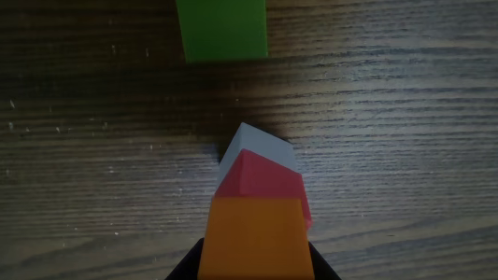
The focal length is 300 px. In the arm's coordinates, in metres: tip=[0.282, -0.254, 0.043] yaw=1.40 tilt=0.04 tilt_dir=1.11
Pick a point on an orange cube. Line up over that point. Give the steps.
Orange cube: at (255, 279)
Where the gripper would land: (250, 167)
Error right in the image ≈ 0.000 m
Error up in the image ≈ 0.017 m (as if seen from straight overhead; perspective puts the point's pixel below the landing spot)
Image right, in the arm's axes = (cos(yaw), sin(yaw)) = (cos(1.40), sin(1.40)) = (0.170, 0.985)
Image up, in the arm's axes = (-sin(yaw), cos(yaw)) = (-0.985, 0.170)
Move = error right * image right + error up * image up = 0.000 * (0.170, 0.985) + 0.017 * (-0.985, 0.170) = (-0.017, 0.003) m
New position = tip + move = (0.282, -0.254) + (-0.017, 0.003) = (0.265, -0.251) m
Length of the move = sqrt((-0.017)^2 + 0.003^2) = 0.017 m
Lined up already (within 0.02 m)? 0.017 < 0.02, so yes
